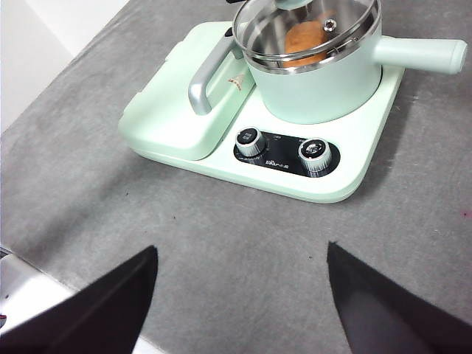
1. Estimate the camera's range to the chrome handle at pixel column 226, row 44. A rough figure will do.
44 cm
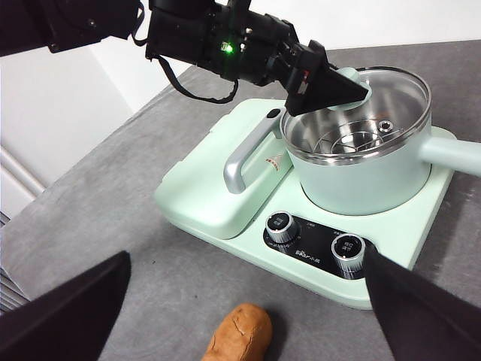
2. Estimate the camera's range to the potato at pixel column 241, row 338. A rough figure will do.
34 cm
